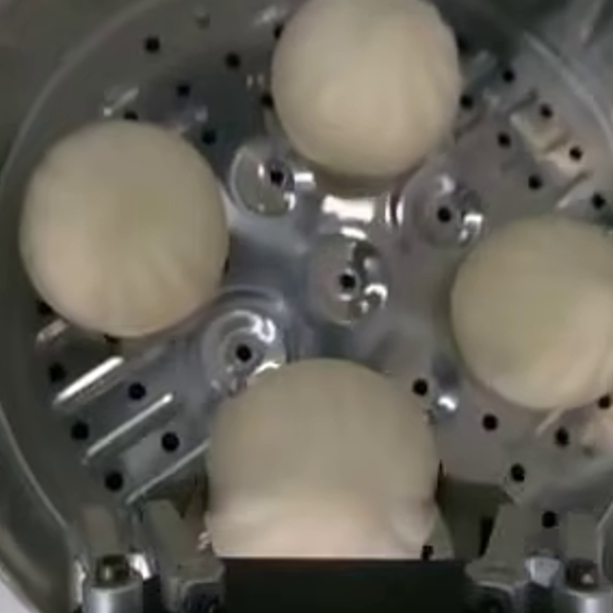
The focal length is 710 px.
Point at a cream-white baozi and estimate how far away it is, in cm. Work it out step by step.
Position in the image: (124, 228)
Opposite edges: (108, 332), (142, 125)
Span in the image = sqrt((142 - 108)^2 + (332 - 125)^2) = 210 px
Real span: about 7.2 cm
Distance = focal length * real span / span in the image = 710 * 7.2 / 210 = 24.3 cm
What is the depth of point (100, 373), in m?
0.267
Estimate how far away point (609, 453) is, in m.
0.280
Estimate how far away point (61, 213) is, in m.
0.229
